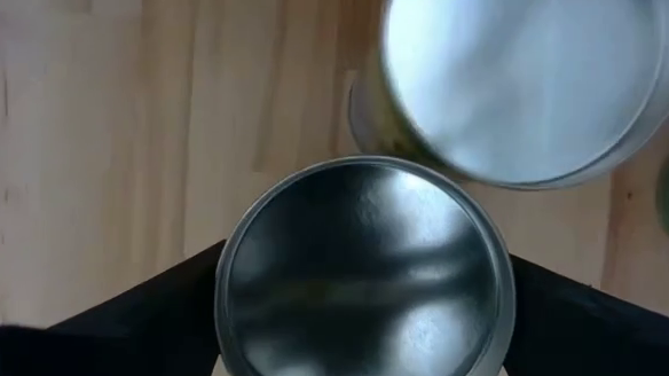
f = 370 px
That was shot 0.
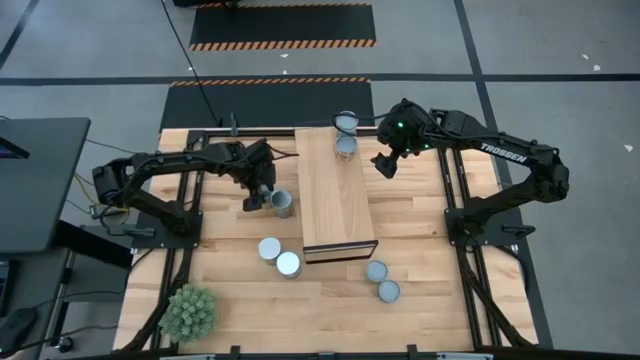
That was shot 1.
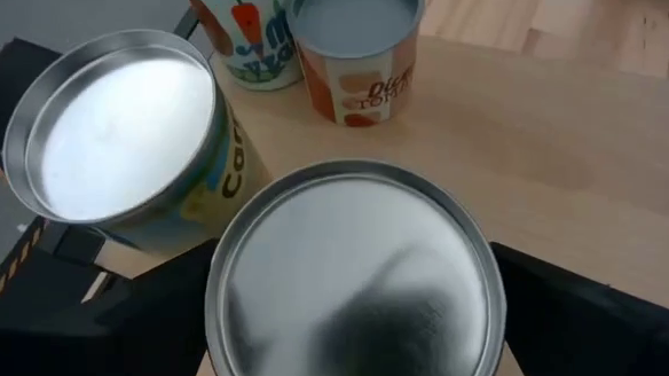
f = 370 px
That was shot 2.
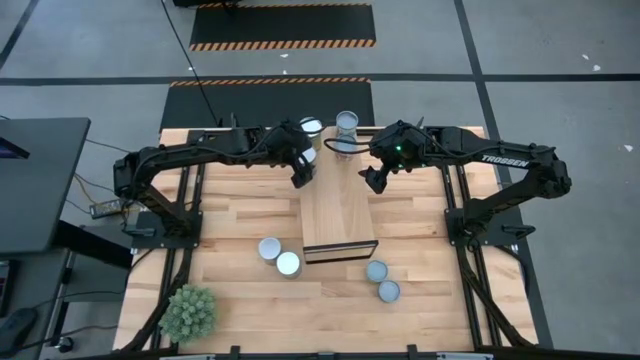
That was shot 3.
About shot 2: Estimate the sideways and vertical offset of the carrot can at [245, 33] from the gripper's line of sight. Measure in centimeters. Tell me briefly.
You'd go 5.2 cm left and 6.9 cm up.
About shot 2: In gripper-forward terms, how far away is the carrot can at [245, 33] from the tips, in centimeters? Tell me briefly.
10.9 cm more.
